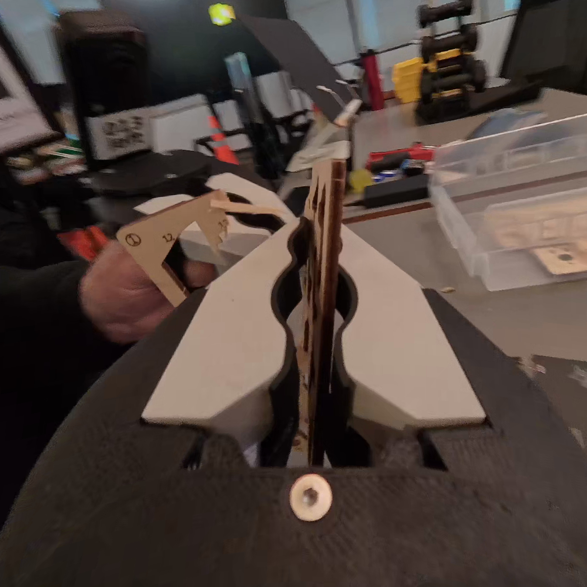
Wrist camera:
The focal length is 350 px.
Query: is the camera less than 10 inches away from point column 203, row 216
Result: Yep.
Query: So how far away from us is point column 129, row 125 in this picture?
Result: About 9 inches.
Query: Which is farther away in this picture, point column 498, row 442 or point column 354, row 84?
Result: Point column 354, row 84.
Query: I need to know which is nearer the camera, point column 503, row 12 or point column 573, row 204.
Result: Point column 573, row 204.
